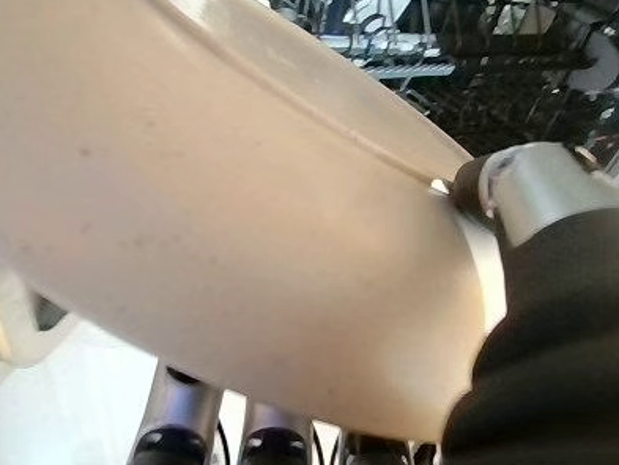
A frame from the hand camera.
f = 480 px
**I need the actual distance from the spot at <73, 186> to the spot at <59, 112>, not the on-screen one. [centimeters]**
Around 1.2 centimetres.

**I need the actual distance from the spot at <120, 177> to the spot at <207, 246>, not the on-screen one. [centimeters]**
Around 1.7 centimetres.

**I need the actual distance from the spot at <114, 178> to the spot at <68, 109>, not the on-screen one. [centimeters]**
Around 1.3 centimetres.

